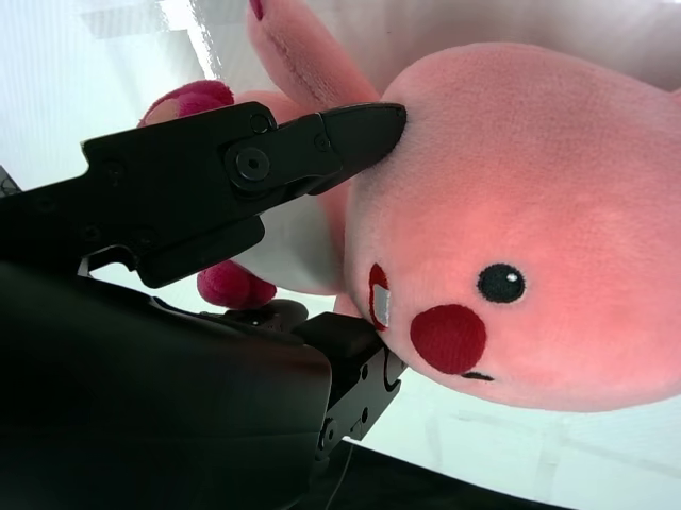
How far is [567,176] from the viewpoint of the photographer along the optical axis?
9.6cm

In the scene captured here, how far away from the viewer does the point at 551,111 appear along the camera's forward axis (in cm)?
9.5

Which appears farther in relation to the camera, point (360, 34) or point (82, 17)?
point (82, 17)

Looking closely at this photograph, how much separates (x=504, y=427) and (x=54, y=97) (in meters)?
0.366

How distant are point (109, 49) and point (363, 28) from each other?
144mm

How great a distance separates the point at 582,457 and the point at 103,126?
1.228 feet

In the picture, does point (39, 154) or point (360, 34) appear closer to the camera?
point (360, 34)

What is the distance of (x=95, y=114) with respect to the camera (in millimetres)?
254

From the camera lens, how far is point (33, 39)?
234mm

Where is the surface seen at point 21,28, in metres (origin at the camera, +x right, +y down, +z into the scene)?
(-0.180, -0.129, 0.233)

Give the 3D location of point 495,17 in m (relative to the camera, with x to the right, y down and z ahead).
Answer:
(0.051, -0.080, 0.139)

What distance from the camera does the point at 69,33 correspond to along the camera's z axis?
0.221 metres

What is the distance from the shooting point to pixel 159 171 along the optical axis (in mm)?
70

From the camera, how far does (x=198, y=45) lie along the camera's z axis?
193mm

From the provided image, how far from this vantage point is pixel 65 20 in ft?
0.708

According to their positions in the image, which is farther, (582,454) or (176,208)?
(582,454)

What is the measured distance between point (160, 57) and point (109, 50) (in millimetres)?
35

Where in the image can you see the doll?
[532, 213]
